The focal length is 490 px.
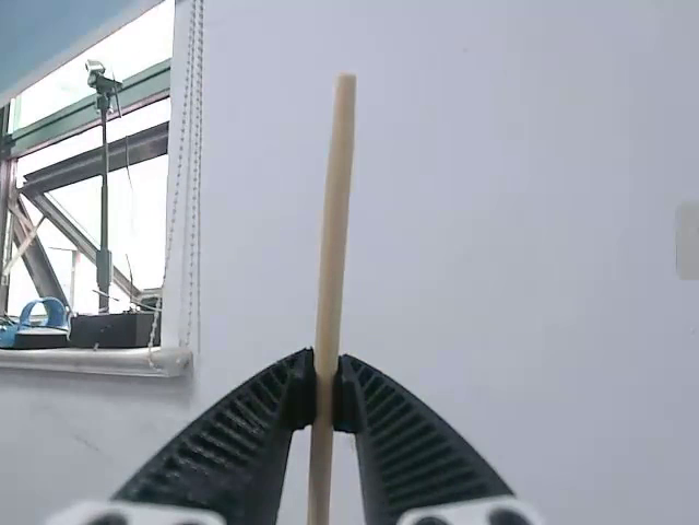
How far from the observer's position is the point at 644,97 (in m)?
0.36

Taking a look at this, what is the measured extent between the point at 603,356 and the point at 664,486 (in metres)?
0.10

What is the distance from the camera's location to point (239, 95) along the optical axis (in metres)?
0.59

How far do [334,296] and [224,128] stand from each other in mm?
528

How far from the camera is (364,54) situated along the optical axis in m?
0.50

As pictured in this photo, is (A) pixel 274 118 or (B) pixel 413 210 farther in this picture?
(A) pixel 274 118

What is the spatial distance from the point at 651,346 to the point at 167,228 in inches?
21.84

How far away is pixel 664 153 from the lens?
1.171 feet

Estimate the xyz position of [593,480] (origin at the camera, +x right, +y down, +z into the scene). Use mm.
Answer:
(174, 162, 369)

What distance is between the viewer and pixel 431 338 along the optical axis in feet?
1.45

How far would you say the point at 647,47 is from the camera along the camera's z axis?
1.200 ft

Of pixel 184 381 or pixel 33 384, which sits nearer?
pixel 184 381

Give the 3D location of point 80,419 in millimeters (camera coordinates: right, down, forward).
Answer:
(-415, 232, 734)

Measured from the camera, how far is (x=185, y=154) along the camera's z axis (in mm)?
637

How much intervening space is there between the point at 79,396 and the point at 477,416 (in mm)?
615

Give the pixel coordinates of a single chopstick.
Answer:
(331, 218)

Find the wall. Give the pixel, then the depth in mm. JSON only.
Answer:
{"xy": [492, 218], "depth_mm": 420}

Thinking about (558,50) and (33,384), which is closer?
(558,50)

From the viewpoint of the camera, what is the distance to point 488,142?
426 mm
